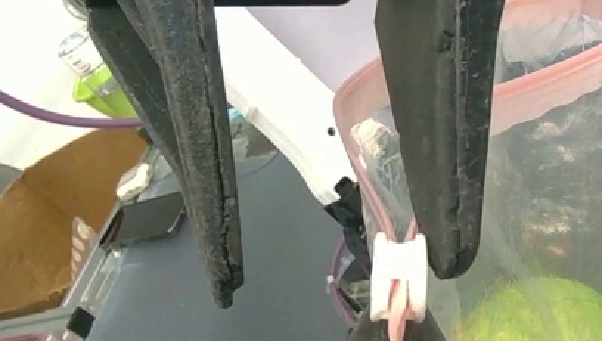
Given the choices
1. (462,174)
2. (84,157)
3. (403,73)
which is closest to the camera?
(462,174)

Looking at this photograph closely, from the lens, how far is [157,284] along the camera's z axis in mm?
798

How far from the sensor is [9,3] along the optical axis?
2.532 meters

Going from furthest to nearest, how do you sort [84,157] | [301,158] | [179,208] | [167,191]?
[84,157]
[167,191]
[179,208]
[301,158]

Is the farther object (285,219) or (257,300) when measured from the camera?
(285,219)

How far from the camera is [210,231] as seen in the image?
0.101 metres

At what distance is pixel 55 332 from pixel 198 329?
22.5 centimetres

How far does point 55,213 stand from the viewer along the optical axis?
1.387 metres

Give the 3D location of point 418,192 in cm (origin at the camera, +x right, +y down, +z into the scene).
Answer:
(2.3, 0.4, 12.2)

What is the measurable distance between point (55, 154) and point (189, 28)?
4.361ft

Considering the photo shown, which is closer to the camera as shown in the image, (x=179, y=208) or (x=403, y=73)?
(x=403, y=73)

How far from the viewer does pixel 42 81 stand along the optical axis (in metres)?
2.464

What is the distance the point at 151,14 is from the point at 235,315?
602 mm

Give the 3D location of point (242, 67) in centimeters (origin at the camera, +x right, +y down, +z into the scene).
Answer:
(-3.8, -7.1, 46.6)

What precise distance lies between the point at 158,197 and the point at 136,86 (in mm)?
816

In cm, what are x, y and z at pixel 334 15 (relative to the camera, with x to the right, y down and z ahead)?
(4.2, -18.2, 77.7)

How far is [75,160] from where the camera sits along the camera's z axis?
133.8 centimetres

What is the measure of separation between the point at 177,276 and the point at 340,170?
38.8 centimetres

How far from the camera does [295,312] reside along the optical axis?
629mm

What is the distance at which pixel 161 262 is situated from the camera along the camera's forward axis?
0.827 metres

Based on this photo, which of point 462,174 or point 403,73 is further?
point 403,73

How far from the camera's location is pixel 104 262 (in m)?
0.902
